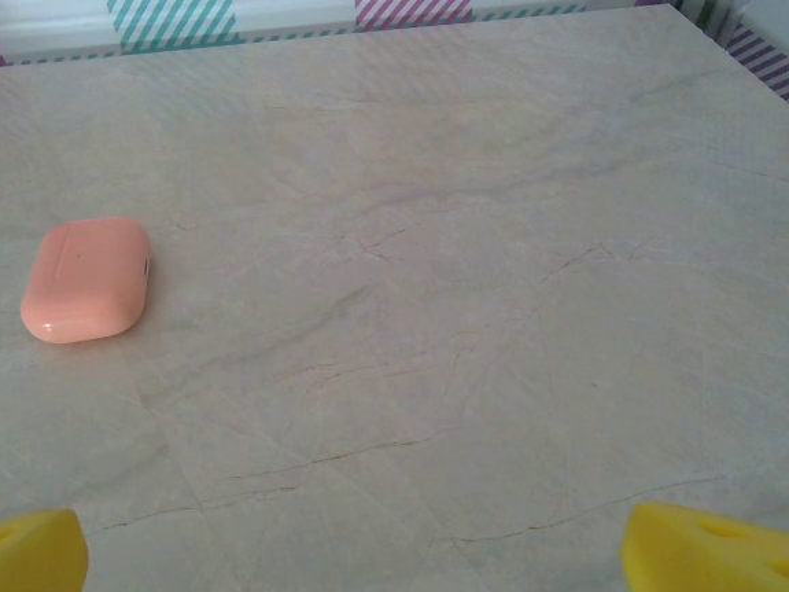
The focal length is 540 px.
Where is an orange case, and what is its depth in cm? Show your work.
Pixel: (87, 278)
Edges: (29, 280), (148, 280)
Span in pixels = 148 - 29 = 119 px
Real span ~ 4.5 cm
Distance = focal length * real span / span in pixels = 540 * 4.5 / 119 = 20.4 cm
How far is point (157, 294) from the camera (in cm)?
22.4
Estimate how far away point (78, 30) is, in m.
0.387
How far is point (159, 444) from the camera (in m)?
0.180
